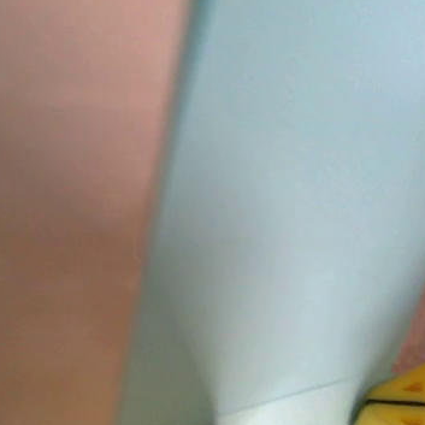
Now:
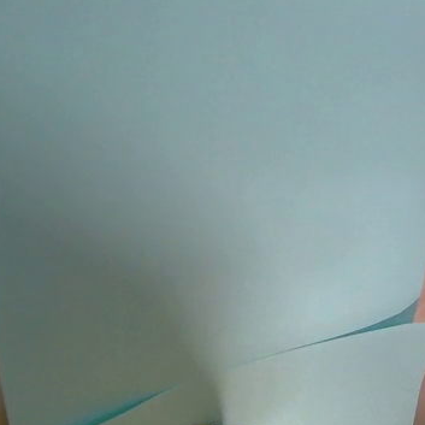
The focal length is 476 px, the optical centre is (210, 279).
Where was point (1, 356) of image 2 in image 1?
[131, 396]
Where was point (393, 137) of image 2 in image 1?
[410, 226]
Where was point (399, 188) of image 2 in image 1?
[407, 264]
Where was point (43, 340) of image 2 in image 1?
[161, 383]
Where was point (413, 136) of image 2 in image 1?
[423, 225]
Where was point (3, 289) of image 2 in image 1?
[145, 342]
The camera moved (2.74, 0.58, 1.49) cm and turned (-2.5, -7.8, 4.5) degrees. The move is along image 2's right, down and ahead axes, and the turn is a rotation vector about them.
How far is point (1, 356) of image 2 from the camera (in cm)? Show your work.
Same point in image 1: (131, 396)
Lens distortion: small
With the camera's turn undone = (131, 396) rotated by (2.5, 7.8, -4.5) degrees = (205, 376)
Shift in x = 205 - 1 = 204 px
Pixels from centre = 205 - 210 = -5 px
Depth = (focal length · move right - pixels from centre · move ahead) / shift = (476 · 2.74 - (-5) · 1.49) / 204 = (1304.24 - (-7.45)) / 204 = 1311.69 / 204 = 6.4 cm
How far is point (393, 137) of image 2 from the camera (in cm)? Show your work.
Same point in image 1: (410, 226)
Lens distortion: small
With the camera's turn undone = (410, 226) rotated by (2.5, 7.8, -4.5) degrees = (487, 181)
Shift in x = 487 - 393 = 94 px
Pixels from centre = 487 - 210 = 277 px
Depth = (focal length · move right - pixels from centre · move ahead) / shift = (476 · 2.74 - 277 · 1.49) / 94 = (1304.24 - 412.73) / 94 = 891.51 / 94 = 9.5 cm
